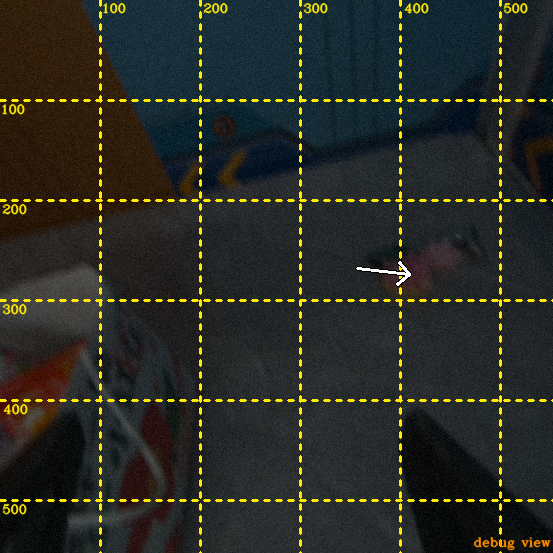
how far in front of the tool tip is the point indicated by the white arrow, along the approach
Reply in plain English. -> The point indicated by the white arrow: 0.317 m.
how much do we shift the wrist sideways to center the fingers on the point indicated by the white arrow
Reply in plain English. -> Roughly 0.217 m to the right.
